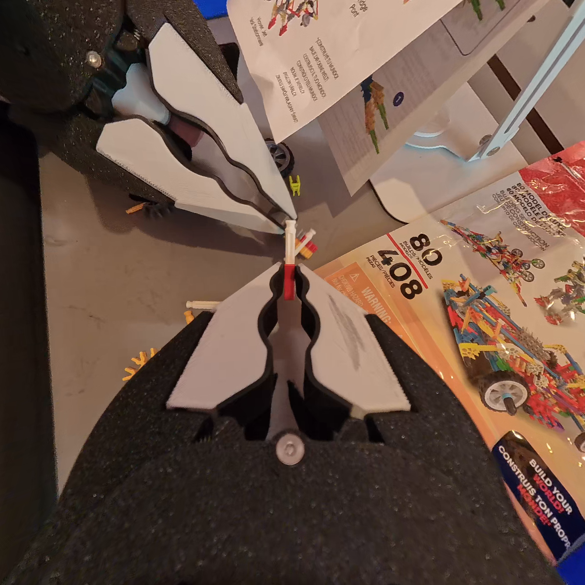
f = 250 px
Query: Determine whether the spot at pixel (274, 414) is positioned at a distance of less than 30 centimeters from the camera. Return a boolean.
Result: True
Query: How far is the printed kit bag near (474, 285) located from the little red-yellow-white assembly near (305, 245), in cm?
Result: 15.1 centimeters
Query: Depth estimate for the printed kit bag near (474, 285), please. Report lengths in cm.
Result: 21.3 centimeters
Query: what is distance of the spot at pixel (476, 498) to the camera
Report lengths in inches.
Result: 1.9 inches
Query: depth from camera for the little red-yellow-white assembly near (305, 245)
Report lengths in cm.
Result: 20.4 centimeters
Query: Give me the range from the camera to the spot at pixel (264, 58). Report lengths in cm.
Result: 12.5 centimeters
